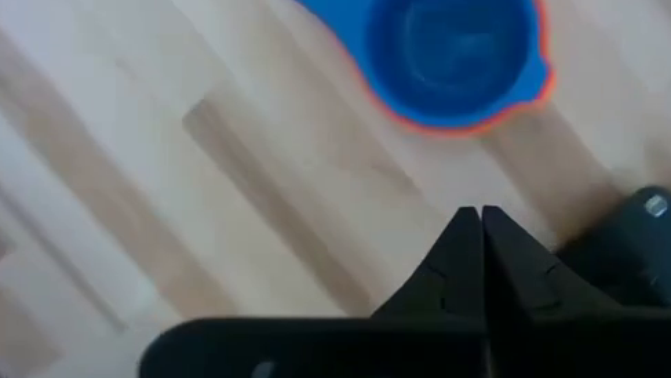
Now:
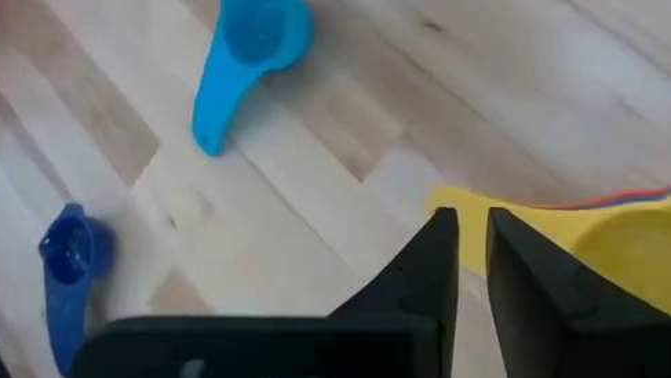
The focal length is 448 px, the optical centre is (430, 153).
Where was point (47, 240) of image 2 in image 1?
out of view
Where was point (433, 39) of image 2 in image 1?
out of view
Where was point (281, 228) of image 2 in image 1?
out of view
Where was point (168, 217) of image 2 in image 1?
out of view
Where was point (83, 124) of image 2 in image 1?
out of view
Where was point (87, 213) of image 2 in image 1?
out of view
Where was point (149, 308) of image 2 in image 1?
out of view
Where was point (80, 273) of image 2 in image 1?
out of view
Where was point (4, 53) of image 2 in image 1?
out of view
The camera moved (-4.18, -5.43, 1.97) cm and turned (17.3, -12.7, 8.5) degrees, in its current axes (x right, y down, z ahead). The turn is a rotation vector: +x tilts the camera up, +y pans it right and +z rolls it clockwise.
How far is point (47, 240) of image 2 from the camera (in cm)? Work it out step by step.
Same point in image 1: out of view, so can't triangulate
Depth by eye ≈ 32.7 cm
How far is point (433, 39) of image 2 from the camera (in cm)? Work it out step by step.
Same point in image 1: out of view, so can't triangulate
Depth by eye ≈ 27.5 cm
